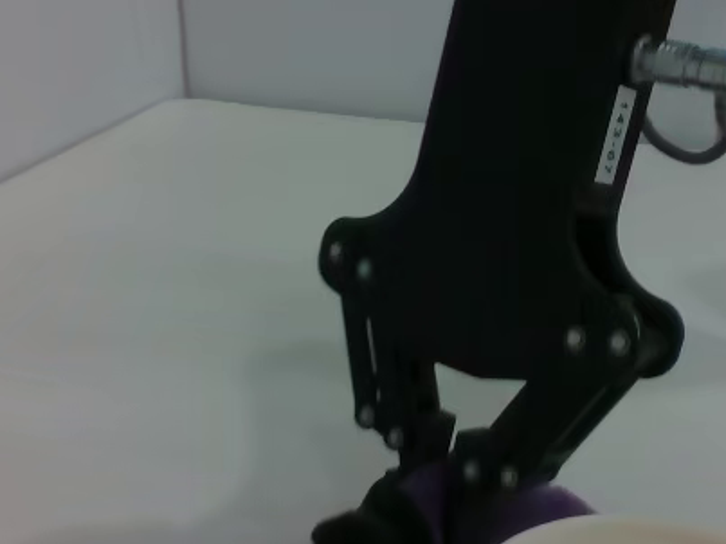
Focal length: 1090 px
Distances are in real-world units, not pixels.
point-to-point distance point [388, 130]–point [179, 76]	17 centimetres.
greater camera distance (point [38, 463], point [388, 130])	Point [388, 130].
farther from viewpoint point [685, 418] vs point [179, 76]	Point [179, 76].
